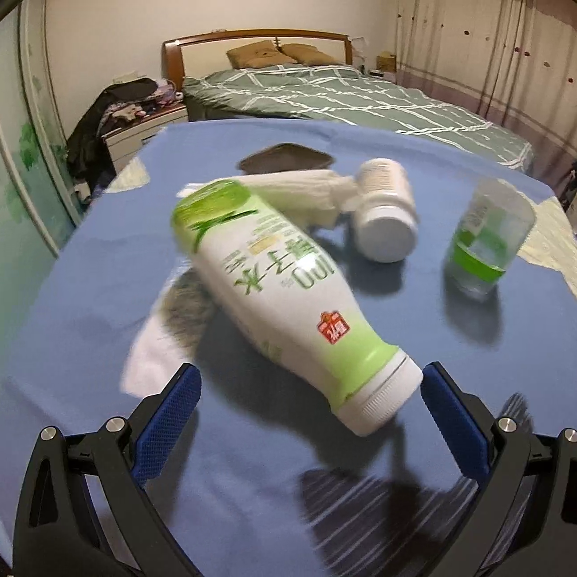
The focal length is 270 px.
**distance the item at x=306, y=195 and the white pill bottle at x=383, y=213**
4.8 cm

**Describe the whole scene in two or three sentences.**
A gripper with dark jaws and blue pads reaches over a blue-covered surface holding a white and green bottle, a smaller white bottle, a clear container with a green band and some pale cloth or paper. Behind it is a bedroom with a bed under a green patterned cover, brown pillows and light curtains. Dark clothing is piled by a cabinet on the left.

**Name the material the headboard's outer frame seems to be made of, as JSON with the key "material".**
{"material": "wood"}

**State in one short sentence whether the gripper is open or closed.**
The gripper is open.

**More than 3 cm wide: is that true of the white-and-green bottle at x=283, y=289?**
yes

